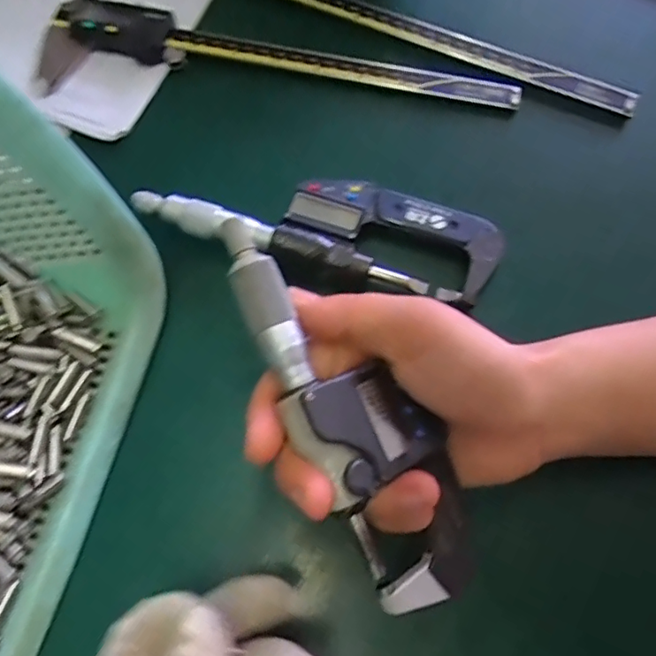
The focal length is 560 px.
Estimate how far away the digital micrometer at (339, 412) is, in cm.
20.6
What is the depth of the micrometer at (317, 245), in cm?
29.0
